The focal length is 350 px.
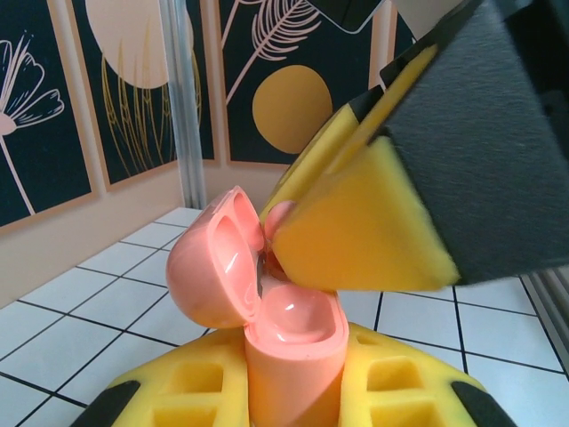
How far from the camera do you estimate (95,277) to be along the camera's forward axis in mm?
562

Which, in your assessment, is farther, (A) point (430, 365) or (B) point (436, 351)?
(B) point (436, 351)

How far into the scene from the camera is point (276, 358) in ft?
0.205

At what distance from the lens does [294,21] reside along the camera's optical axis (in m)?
0.676

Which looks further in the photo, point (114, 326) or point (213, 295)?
point (114, 326)

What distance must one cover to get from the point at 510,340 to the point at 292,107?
55.5 cm

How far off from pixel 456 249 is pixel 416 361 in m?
0.023

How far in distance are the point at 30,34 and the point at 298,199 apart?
0.565 m

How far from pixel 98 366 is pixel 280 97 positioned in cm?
57.9

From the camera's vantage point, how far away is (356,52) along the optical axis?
659 millimetres

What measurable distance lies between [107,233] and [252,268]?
65.6cm

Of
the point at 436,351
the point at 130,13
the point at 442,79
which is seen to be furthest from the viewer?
the point at 130,13

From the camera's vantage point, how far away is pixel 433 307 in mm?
480

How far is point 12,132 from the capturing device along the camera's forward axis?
480mm

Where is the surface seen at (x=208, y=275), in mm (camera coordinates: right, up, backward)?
(-14, -11, -64)

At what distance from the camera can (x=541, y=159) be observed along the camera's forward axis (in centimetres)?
6.7

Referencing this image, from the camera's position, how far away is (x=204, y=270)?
6.4 cm

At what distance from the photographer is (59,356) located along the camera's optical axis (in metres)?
0.406

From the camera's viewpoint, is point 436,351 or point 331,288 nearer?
point 331,288

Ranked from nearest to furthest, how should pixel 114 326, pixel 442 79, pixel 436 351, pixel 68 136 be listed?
pixel 442 79, pixel 436 351, pixel 114 326, pixel 68 136

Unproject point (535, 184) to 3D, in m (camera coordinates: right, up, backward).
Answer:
(0.049, 0.006, -0.067)

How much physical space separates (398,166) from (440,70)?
0.019 metres

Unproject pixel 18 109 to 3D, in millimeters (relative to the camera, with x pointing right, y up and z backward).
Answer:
(-367, 146, -483)
